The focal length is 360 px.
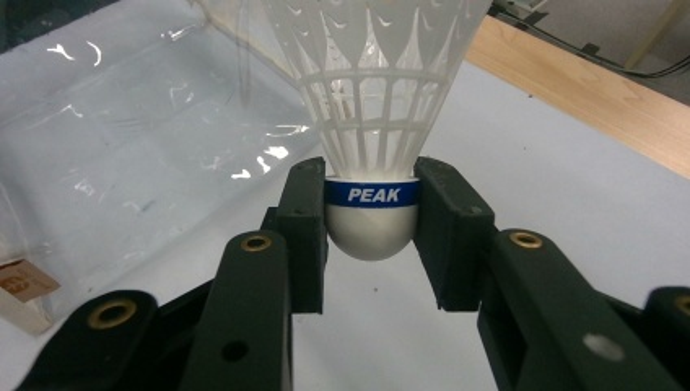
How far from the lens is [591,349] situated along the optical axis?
0.048 meters

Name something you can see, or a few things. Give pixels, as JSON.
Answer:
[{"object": "white plastic shuttlecock", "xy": [375, 123]}]

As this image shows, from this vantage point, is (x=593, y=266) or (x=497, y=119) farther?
(x=497, y=119)

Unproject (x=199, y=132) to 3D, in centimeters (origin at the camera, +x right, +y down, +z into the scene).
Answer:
(-11.7, -5.0, 28.4)

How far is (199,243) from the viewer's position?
234mm

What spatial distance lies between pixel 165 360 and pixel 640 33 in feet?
6.110

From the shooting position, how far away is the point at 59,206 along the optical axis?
0.257m

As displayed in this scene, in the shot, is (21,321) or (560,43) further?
(560,43)

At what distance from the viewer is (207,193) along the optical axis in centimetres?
25.4

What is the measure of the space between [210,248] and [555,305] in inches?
8.45

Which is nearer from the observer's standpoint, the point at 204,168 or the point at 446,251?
the point at 446,251

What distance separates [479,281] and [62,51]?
44.2 cm

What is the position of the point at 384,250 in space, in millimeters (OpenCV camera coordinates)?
(11, 15, 96)

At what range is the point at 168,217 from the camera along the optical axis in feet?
0.804

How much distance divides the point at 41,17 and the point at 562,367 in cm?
54.1

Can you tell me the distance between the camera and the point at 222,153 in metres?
0.271

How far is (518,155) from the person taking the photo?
0.256 meters

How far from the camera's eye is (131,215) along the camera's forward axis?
0.814ft
